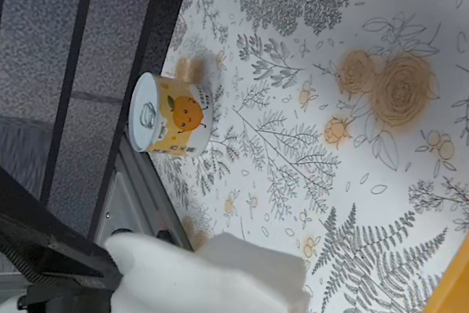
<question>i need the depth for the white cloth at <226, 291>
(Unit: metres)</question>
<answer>0.155 metres</answer>
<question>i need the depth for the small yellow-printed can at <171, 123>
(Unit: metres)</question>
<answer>0.446 metres</answer>
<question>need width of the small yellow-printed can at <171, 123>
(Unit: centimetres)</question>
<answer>8.9 centimetres</answer>
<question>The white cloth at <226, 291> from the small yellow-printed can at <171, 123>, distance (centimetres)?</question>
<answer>31.0 centimetres</answer>
